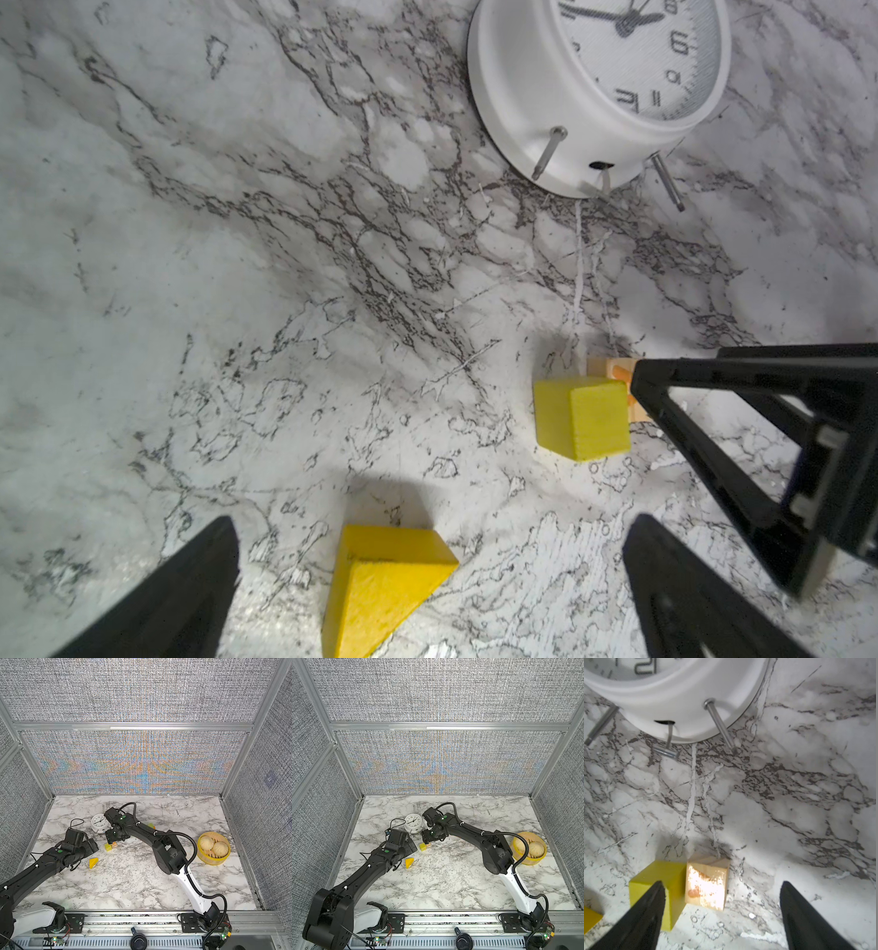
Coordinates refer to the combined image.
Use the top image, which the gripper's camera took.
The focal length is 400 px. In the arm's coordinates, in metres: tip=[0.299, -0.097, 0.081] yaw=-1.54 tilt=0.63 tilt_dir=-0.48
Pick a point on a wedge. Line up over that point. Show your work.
Wedge: pixel (379, 582)
Where the gripper would land: (363, 457)
Offset right in the picture ≈ 0.001 m
Offset up in the picture ≈ -0.033 m
Picture right, in the arm's axes = (cos(yaw), sin(yaw)) = (cos(-1.54), sin(-1.54)) = (0.031, -1.000)
Picture up, in the arm's axes = (-sin(yaw), cos(yaw)) = (1.000, 0.031)
Move = offset right × picture right + offset up × picture up = 0.001 × (0.031, -1.000) + (-0.033) × (1.000, 0.031) = (-0.033, -0.002) m
Goal = tip + move = (0.299, -0.097) + (-0.033, -0.002) = (0.266, -0.099) m
Length of the move = √((-0.033)² + (-0.002)²) = 0.033 m
Lined up before the move (within 0.02 m)? 0.033 ≥ 0.02, so no
